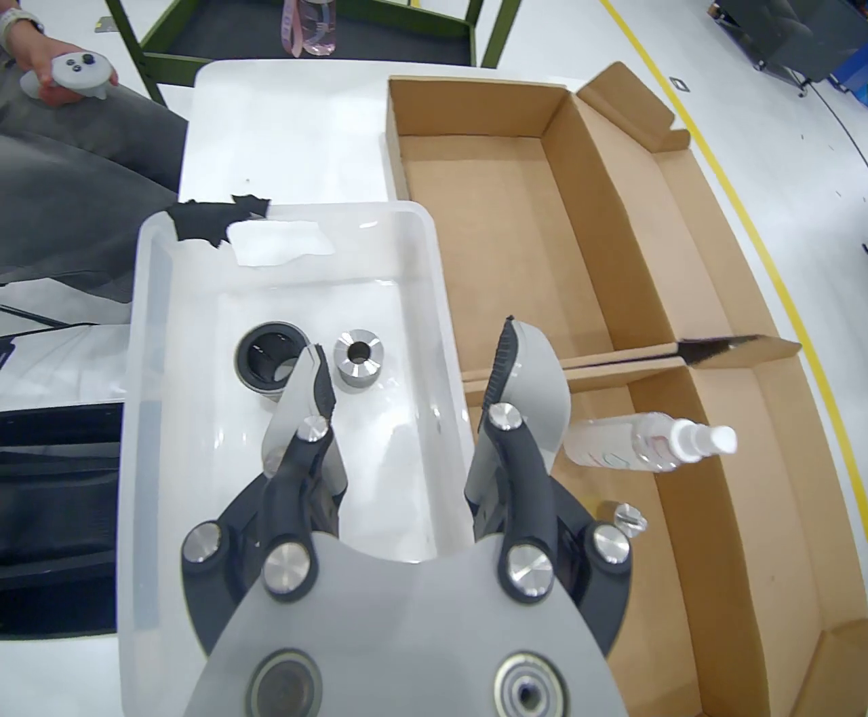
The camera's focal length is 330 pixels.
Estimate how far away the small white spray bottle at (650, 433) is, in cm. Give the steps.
Actual size ≈ 4.0 cm
Edge pixels: (648, 471), (652, 412)
Size in the image = √((652 - 648)² + (471 - 412)²) = 59 px
Depth = focal length × actual size / size in the image = 330 × 4.0 / 59 = 22.4 cm
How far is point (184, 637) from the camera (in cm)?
19.9
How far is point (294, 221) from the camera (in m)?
0.232
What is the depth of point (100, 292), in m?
0.445
